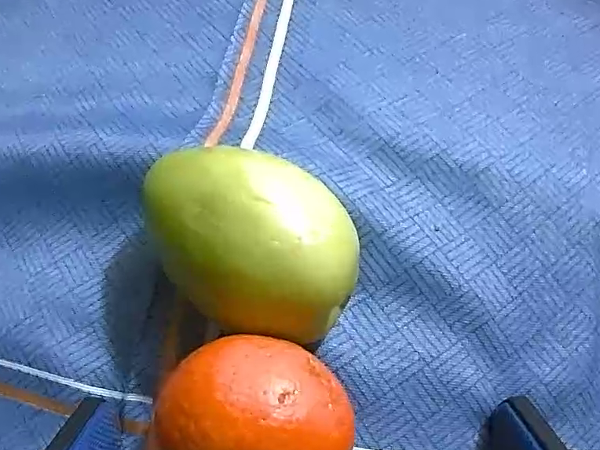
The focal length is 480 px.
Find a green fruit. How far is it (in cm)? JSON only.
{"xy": [254, 238], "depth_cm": 9.1}
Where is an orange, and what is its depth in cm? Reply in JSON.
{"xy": [254, 426], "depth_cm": 7.9}
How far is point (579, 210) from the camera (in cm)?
12.1
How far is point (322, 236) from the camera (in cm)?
9.3
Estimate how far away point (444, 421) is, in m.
0.109
